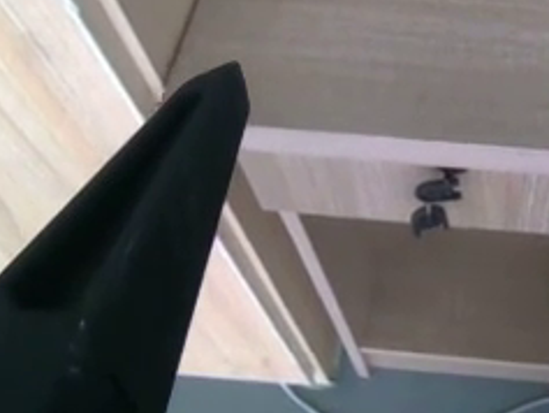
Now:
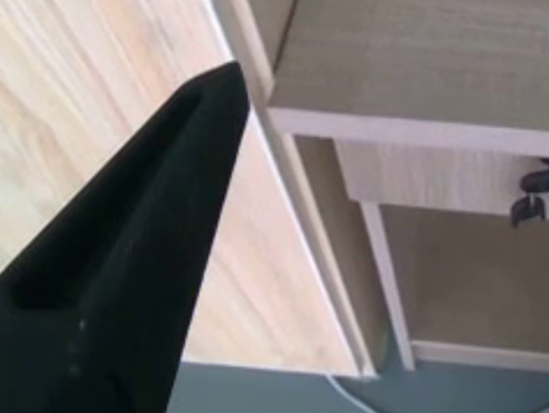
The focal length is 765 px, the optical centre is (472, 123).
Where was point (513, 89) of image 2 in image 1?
[402, 98]
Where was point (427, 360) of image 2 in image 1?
[380, 368]
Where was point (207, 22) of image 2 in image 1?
[78, 34]
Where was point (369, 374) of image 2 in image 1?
[321, 382]
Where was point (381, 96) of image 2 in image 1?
[269, 106]
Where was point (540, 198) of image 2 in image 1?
[439, 207]
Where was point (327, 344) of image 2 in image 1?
[270, 352]
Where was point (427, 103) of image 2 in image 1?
[315, 112]
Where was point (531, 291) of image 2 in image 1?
[483, 297]
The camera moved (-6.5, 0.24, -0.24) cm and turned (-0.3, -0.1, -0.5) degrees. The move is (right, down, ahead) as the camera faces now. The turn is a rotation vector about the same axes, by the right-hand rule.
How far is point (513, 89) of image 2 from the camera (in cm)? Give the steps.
Same point in image 1: (402, 98)
Lens distortion: small
Without the rotation = (402, 98) rotated by (0.3, 0.1, 0.5) degrees = (404, 93)
Shift in x = 404 − 513 = -109 px
Pixels from centre = 404 − 472 = -68 px
Depth = (focal length × move right − pixels from centre × move ahead) / shift = (765 × (-6.5) − (-68) × (-0.24)) / (-109) = (-4972.5 − 16.32) / (-109) = -4988.82 / (-109) = 45.8 cm
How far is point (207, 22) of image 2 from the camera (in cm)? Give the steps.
Same point in image 1: (78, 34)
Lens distortion: too large to triangulate
Estimated depth ≈ 38.9 cm
